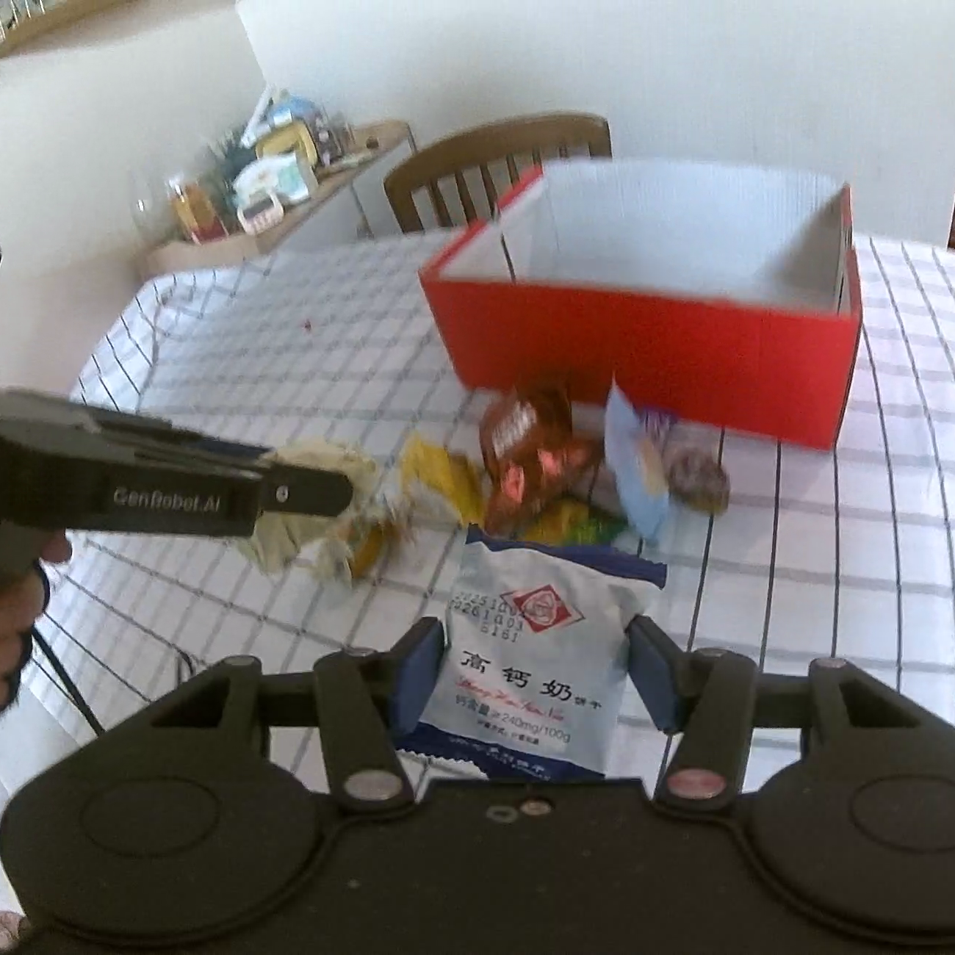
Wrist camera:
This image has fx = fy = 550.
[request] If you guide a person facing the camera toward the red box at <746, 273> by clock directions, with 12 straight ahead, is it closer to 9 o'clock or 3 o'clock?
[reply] 9 o'clock
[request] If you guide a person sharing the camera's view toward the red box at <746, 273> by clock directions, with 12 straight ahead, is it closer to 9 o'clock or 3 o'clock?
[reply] 3 o'clock
